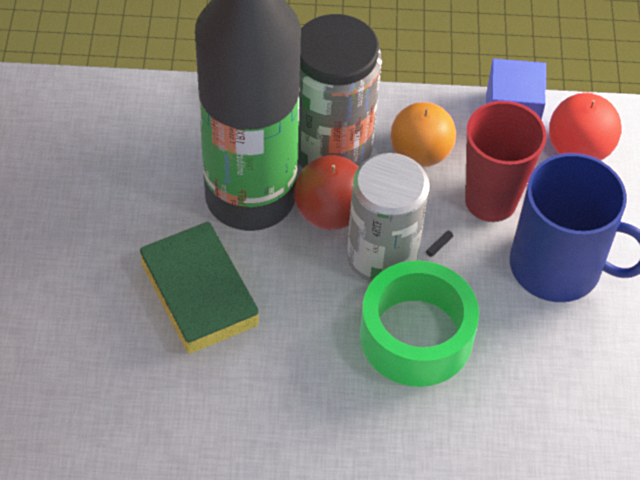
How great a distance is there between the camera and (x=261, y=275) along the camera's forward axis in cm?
132.9

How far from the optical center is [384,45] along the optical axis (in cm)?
271.3

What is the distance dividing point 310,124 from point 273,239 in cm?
11.4

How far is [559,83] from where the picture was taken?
8.774 feet

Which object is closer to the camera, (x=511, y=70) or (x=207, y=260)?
(x=207, y=260)

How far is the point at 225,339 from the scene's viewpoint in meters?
1.29

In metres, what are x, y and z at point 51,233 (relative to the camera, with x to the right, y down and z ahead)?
(-0.252, -0.006, 1.347)

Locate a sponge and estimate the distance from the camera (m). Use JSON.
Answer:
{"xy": [199, 287], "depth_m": 1.288}

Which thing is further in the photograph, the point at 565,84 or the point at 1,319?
the point at 565,84

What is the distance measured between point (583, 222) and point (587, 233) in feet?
0.39

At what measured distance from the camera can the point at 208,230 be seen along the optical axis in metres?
1.32

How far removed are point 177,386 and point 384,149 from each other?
0.33 metres

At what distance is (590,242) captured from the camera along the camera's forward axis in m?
1.24

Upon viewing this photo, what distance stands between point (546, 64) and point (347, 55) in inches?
58.43

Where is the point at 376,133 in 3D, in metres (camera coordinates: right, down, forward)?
(0.056, -0.106, 1.425)

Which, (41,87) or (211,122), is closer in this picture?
(211,122)

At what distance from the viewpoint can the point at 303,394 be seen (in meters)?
1.26

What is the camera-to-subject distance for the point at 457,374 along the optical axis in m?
1.28
